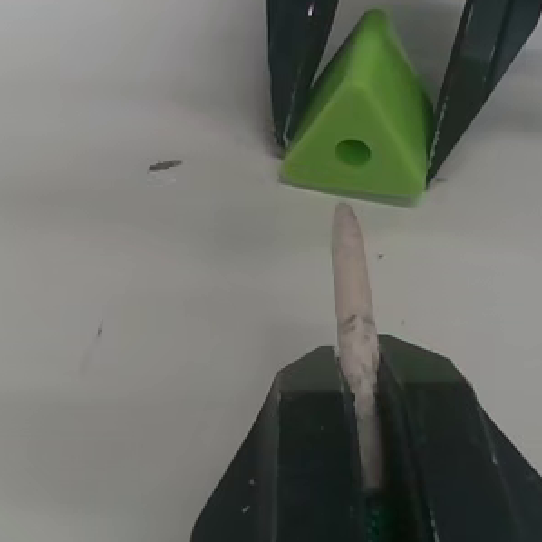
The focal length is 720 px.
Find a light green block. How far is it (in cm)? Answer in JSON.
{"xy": [367, 129], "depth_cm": 16.3}
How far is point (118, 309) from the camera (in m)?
0.151
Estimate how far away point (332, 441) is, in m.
0.069
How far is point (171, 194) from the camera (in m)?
0.171
